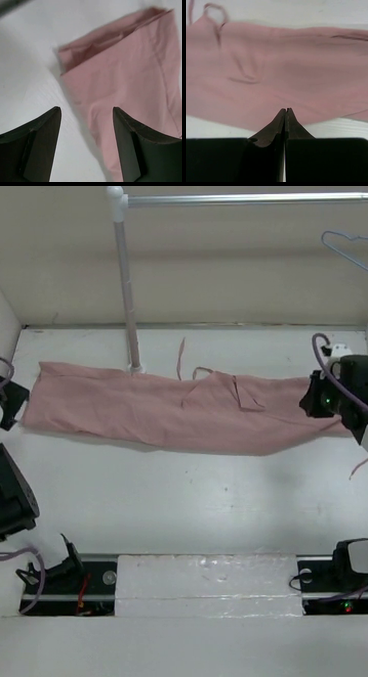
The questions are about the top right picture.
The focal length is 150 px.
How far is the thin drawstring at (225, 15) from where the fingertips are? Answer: ~32.3 cm
